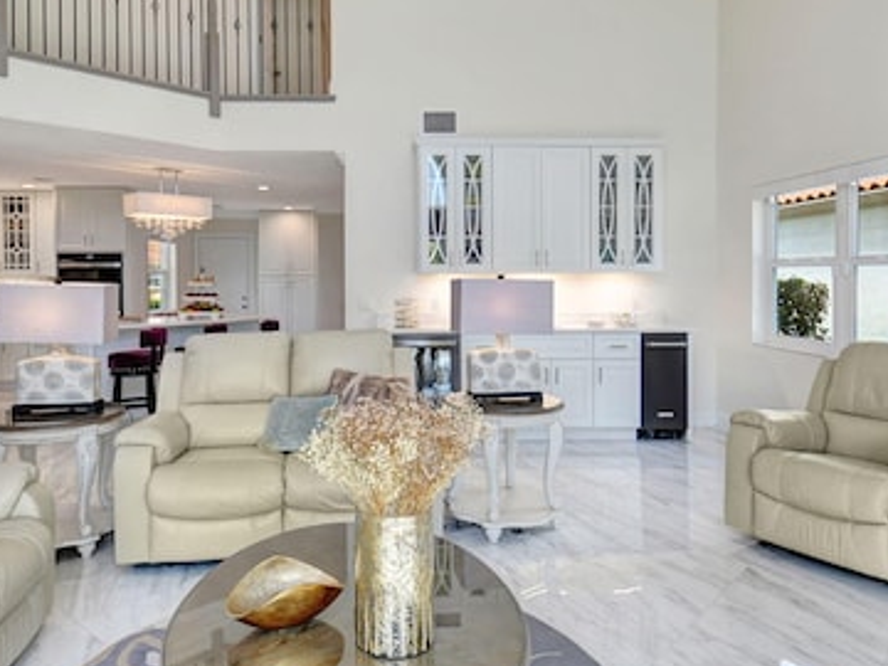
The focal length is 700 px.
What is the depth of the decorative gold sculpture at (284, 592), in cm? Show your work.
Opposite edges: (228, 593), (341, 593)
Real size: about 26.7 cm
Apparent size = 341 - 228 = 113 px
Distance from the camera = focal length * real size / apparent size = 700 * 26.7 / 113 = 165.4 cm
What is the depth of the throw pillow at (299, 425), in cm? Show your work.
Opposite edges: (326, 394), (281, 453)
Real size: about 37.1 cm
Apparent size = sqrt((326 - 281)^2 + (453 - 394)^2) = 74 px
Distance from the camera = focal length * real size / apparent size = 700 * 37.1 / 74 = 350.9 cm
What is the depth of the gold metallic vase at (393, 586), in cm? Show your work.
Opposite edges: (393, 516), (393, 660)
Real size: about 32.6 cm
Apparent size = 660 - 516 = 144 px
Distance from the camera = focal length * real size / apparent size = 700 * 32.6 / 144 = 158.5 cm
